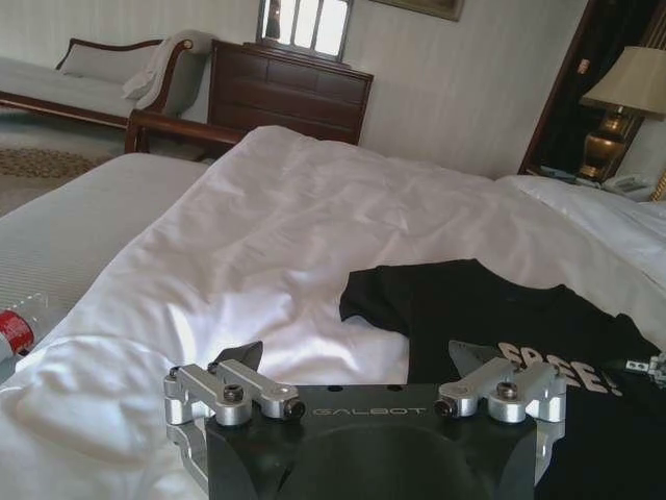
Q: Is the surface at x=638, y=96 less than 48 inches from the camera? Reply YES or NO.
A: NO
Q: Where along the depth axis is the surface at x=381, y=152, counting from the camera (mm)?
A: 3632 millimetres
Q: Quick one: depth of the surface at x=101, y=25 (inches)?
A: 124.2 inches
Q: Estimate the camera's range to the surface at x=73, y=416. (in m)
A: 0.326 metres
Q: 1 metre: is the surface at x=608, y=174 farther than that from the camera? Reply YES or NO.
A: YES
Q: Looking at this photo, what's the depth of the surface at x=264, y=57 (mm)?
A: 2887 millimetres
